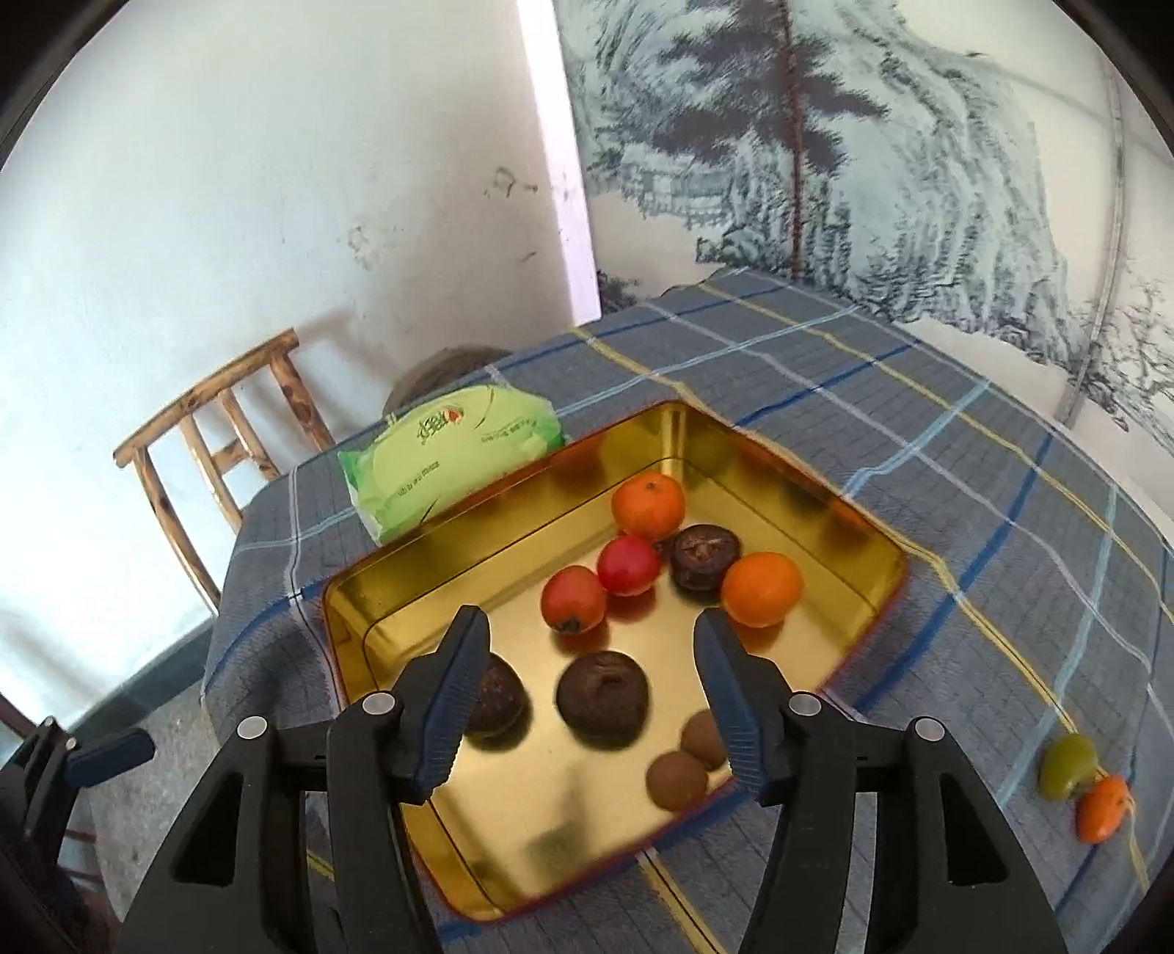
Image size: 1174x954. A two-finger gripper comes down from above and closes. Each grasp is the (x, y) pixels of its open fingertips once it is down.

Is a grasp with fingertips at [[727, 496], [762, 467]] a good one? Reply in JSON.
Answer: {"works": true}

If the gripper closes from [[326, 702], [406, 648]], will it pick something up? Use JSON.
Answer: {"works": true}

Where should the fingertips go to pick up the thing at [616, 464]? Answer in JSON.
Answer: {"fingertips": [[845, 602], [911, 616]]}

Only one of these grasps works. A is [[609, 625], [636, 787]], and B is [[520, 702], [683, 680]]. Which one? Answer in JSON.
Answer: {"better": "B", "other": "blocked"}

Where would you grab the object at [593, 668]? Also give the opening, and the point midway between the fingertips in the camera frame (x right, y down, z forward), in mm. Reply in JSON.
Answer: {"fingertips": [[536, 718], [670, 685]], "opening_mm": 63, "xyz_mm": [7, 93, 187]}

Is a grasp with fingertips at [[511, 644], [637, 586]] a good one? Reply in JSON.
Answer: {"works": true}

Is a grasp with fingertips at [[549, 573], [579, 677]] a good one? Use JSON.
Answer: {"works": false, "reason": "blocked"}

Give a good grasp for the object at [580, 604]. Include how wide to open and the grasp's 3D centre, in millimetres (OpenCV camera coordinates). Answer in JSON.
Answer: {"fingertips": [[527, 630], [626, 605]], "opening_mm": 52, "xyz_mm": [-6, 61, 221]}

